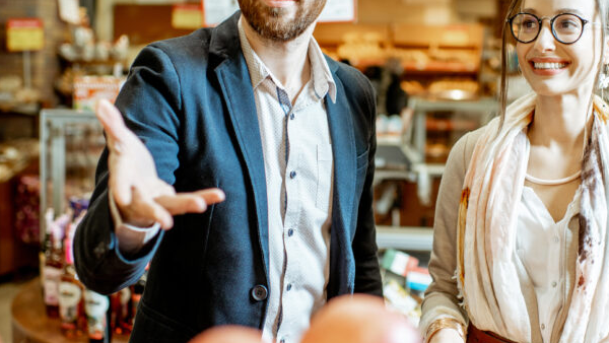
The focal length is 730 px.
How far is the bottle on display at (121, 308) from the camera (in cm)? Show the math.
Opposite edges: (125, 287), (126, 335)
Actual size ≈ 17.9 cm
Size in the image = √((126 - 125)² + (335 - 287)²) = 48 px
Distance = focal length · actual size / size in the image = 730 · 17.9 / 48 = 272.2 cm
